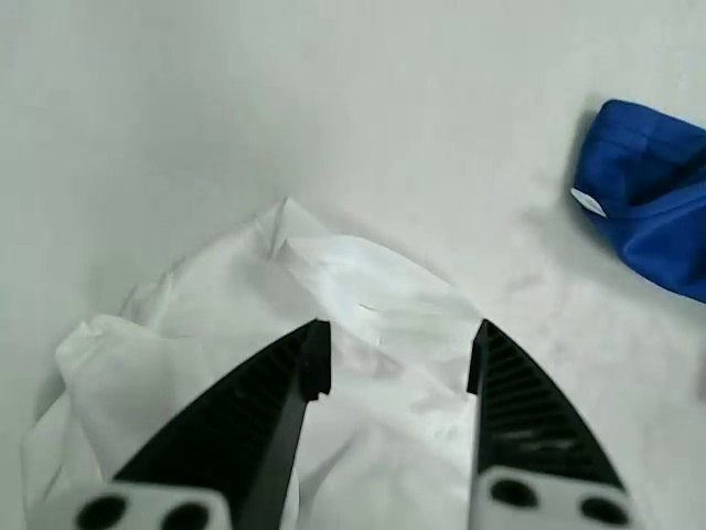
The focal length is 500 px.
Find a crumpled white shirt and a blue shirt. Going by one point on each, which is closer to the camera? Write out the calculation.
Crumpled white shirt: pixel (364, 287), depth ≈ 24.4 cm
Blue shirt: pixel (656, 188), depth ≈ 22.0 cm
Comparison: 22.0 < 24.4
Closer to the camera: blue shirt
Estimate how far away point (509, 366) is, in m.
0.110
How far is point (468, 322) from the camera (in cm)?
23.5
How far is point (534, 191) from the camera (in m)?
0.237
